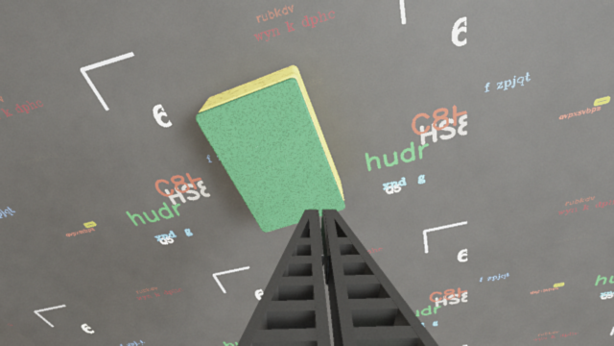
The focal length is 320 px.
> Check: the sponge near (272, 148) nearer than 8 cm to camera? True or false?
False
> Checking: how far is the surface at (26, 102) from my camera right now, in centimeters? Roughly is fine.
About 21 cm from the camera.
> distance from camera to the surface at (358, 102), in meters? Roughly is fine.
0.21 m or so.
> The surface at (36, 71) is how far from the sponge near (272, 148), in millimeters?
About 155 mm, straight-line.
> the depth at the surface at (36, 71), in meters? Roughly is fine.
Maybe 0.20 m.
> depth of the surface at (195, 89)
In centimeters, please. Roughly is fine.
The camera is 21 cm from the surface at (195, 89).
